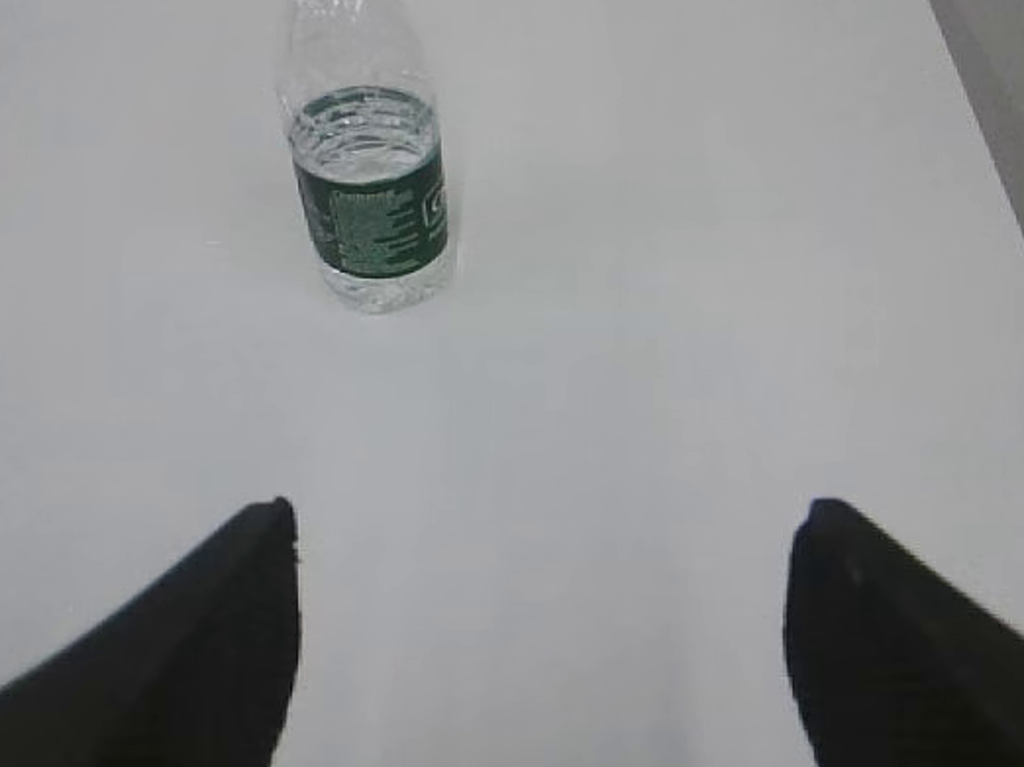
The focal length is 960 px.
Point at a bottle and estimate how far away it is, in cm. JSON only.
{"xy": [354, 87], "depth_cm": 34.7}
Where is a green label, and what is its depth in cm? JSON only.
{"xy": [383, 228], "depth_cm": 38.0}
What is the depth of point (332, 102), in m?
0.349
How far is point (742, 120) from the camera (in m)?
0.513
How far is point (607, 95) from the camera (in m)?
0.522
